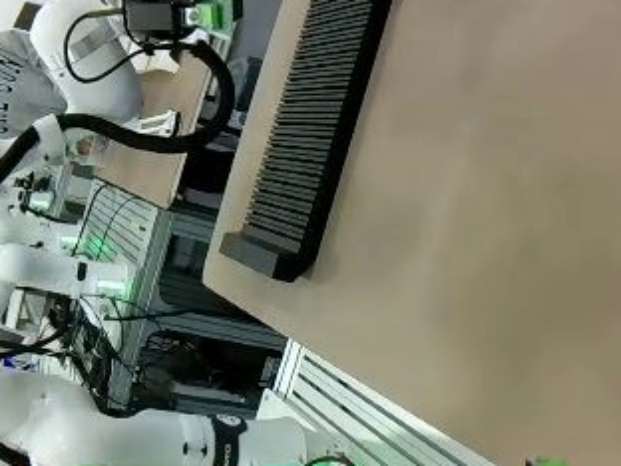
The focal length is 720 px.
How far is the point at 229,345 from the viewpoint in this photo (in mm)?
2559

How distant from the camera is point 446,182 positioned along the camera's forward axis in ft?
2.196

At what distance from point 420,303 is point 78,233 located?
93.41 inches

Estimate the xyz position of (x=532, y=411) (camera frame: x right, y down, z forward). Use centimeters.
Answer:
(16.8, 13.3, 51.2)

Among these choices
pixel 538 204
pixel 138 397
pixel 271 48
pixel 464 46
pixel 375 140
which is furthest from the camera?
pixel 138 397

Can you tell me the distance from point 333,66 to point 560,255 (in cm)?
44.5

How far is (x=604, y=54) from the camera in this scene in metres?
0.532

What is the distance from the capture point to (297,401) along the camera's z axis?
1.080 metres

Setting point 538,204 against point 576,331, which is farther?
point 538,204

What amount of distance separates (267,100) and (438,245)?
1.586 ft

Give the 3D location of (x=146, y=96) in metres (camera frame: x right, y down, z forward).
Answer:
(-0.541, -0.455, 2.301)

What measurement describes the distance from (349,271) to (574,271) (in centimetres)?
30.6

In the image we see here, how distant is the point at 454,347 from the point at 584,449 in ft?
0.544

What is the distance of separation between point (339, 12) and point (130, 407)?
154.2cm

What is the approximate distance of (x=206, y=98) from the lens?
1.878 metres

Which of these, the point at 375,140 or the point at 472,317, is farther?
the point at 375,140

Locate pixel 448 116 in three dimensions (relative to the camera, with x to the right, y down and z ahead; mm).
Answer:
(135, -115, 687)

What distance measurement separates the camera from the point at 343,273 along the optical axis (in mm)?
785

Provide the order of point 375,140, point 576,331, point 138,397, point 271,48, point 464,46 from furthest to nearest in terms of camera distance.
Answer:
point 138,397 > point 271,48 > point 375,140 > point 464,46 > point 576,331

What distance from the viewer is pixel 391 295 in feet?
2.300

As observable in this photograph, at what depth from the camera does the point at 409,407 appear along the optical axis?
0.632 metres

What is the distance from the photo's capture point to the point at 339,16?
2.912 ft

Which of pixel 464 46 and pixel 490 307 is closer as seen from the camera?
pixel 490 307
